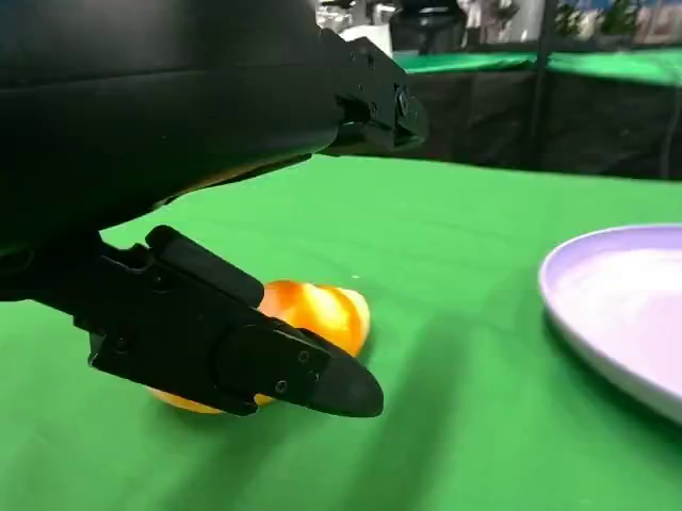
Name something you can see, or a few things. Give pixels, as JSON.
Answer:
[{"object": "bread", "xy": [309, 317]}]

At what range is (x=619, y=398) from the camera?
0.174m

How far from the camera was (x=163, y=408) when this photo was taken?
0.186 m

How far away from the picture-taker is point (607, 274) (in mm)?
260

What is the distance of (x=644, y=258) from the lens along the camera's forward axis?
0.274 meters

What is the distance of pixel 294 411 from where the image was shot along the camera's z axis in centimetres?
18.0

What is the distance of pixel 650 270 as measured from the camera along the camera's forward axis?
0.855 ft
